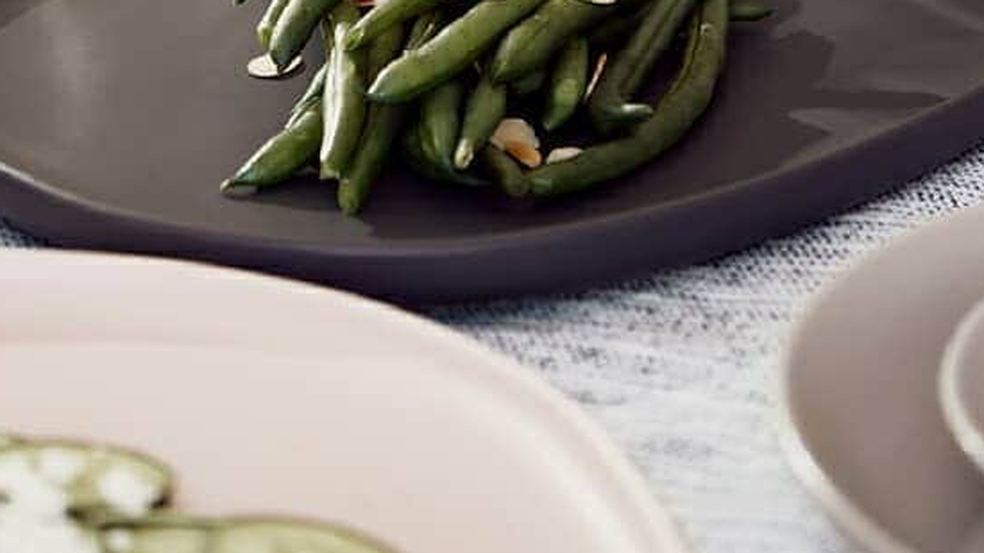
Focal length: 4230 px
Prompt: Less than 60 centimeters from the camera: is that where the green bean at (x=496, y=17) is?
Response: No

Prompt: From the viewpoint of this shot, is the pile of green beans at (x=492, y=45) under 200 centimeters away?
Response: Yes

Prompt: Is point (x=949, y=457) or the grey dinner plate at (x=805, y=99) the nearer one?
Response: Point (x=949, y=457)

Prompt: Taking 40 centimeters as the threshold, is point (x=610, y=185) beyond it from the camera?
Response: Yes

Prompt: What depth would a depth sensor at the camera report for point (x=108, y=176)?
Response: 88.3 centimeters

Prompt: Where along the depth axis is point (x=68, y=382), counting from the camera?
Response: 81.3 centimeters

